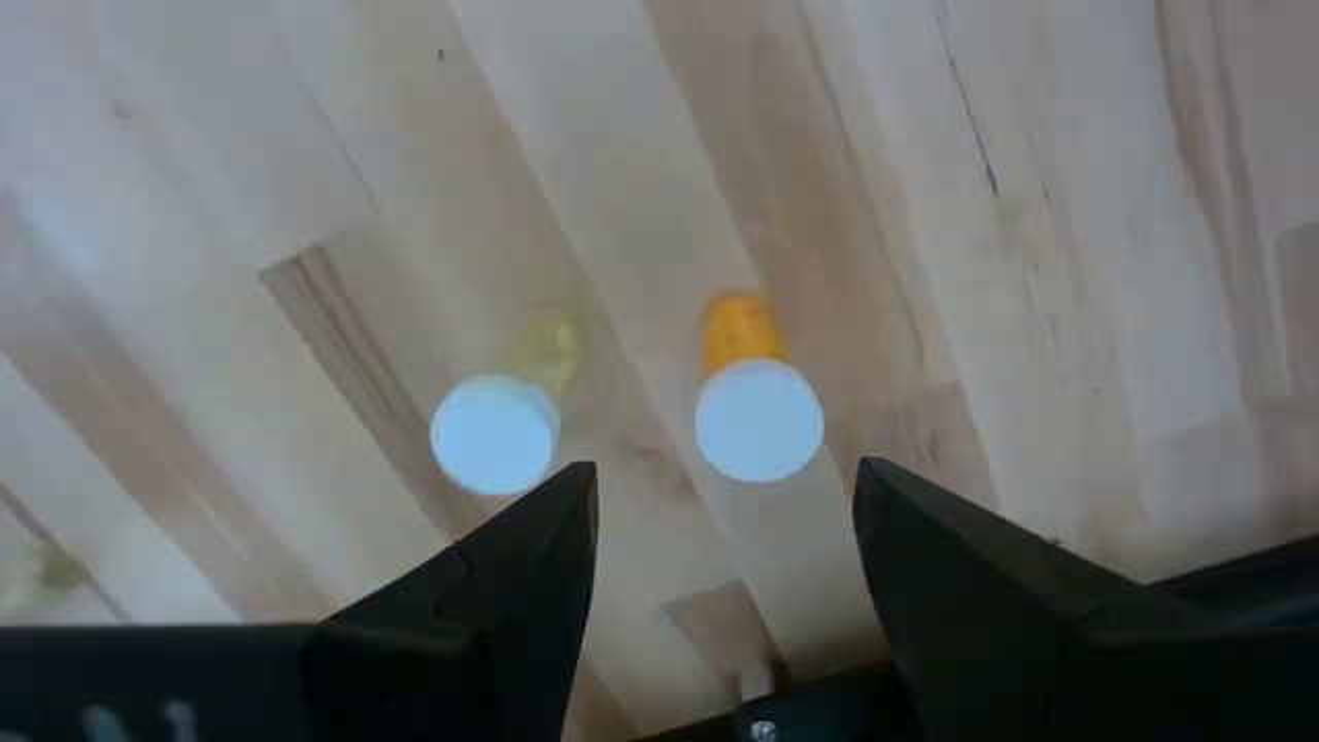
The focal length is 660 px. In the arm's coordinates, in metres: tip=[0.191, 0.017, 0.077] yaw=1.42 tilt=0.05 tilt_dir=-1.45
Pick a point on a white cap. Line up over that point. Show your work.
White cap: pixel (757, 405)
Spot straight below the gripper: (725, 409)
Gap right in the image ≈ 0.007 m
Gap up in the image ≈ 0.001 m
Image right, in the arm's axes = (cos(yaw), sin(yaw)) = (cos(1.42), sin(1.42)) = (0.150, 0.989)
Image up, in the arm's axes = (-sin(yaw), cos(yaw)) = (-0.989, 0.150)
Move = gap right × image right + gap up × image up = 0.007 × (0.150, 0.989) + 0.001 × (-0.989, 0.150) = (0.000, 0.007) m
New position = tip + move = (0.191, 0.017) + (0.000, 0.007) = (0.191, 0.024) m
Length of the move = √(0.000² + 0.007²) = 0.007 m
Already lined up (within 0.02 m)? 0.007 < 0.02, so yes
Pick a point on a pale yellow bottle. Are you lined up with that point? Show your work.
Pale yellow bottle: pixel (497, 419)
Spot straight below the gripper: (725, 409)
Gap right in the image ≈ -0.047 m
Gap up in the image ≈ -0.002 m
Image right, in the arm's axes = (cos(yaw), sin(yaw)) = (cos(1.42), sin(1.42)) = (0.150, 0.989)
Image up, in the arm's axes = (-sin(yaw), cos(yaw)) = (-0.989, 0.150)
Move = gap right × image right + gap up × image up = -0.047 × (0.150, 0.989) + (-0.002) × (-0.989, 0.150) = (-0.005, -0.047) m
New position = tip + move = (0.191, 0.017) + (-0.005, -0.047) = (0.186, -0.030) m
Length of the move = √((-0.005)² + (-0.047)²) = 0.047 m
Lined up (within 0.02 m)? 0.047 ≥ 0.02, so no
